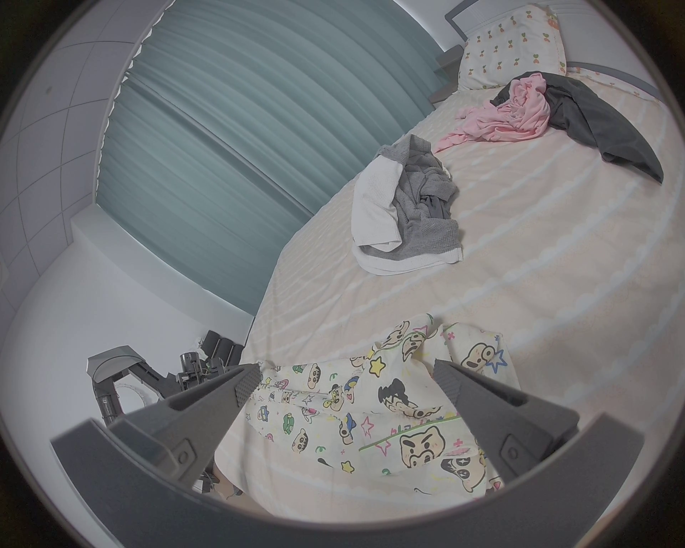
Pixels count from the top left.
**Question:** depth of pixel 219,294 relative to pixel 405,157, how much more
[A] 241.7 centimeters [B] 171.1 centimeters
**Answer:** B

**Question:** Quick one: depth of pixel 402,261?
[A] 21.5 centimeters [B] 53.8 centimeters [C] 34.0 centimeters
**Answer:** C

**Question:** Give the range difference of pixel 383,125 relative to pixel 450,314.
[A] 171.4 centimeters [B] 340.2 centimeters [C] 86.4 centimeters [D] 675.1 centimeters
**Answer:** C

